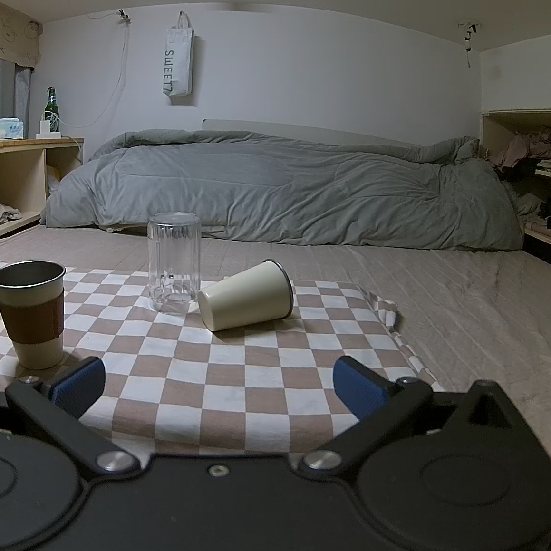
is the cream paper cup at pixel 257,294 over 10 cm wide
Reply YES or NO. NO.
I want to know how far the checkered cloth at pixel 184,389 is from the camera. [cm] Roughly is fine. That's 34 cm.
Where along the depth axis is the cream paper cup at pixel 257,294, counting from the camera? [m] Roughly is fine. Maybe 0.44 m.
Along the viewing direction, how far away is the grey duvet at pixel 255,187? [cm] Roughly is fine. The grey duvet at pixel 255,187 sits about 119 cm away.
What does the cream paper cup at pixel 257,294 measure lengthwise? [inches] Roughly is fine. I make the cream paper cup at pixel 257,294 about 5 in.
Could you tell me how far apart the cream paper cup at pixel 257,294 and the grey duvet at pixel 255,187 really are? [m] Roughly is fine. Just about 0.82 m.
